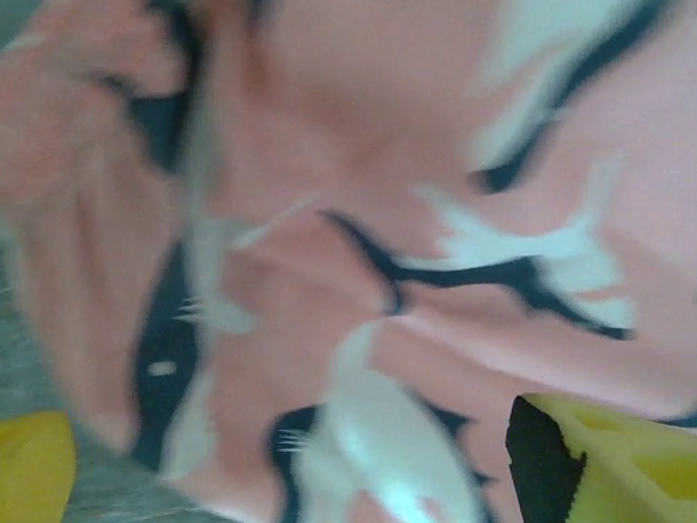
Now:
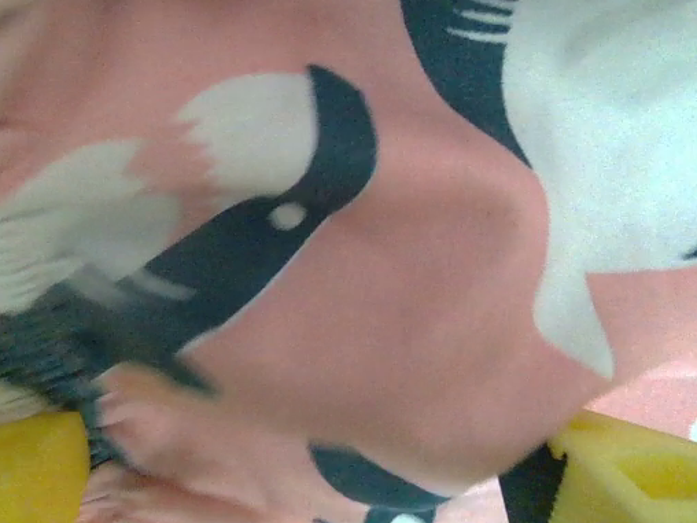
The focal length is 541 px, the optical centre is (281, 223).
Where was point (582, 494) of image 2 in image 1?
on the gripper
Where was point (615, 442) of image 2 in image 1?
on the gripper
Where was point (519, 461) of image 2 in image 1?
on the gripper
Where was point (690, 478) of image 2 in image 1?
on the gripper
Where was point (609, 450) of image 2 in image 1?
on the gripper
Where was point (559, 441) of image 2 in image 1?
on the gripper
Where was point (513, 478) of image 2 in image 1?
on the gripper
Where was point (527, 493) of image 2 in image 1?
on the gripper
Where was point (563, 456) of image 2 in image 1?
on the gripper
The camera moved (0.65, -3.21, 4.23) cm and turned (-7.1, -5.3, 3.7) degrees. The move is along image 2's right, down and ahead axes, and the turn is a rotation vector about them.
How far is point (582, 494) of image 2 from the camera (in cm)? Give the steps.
Match in image 1: it moves with the camera, so can't triangulate
Depth ≈ 6.6 cm
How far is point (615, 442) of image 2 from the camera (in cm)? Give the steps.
Match in image 1: it moves with the camera, so can't triangulate
Depth ≈ 7.2 cm
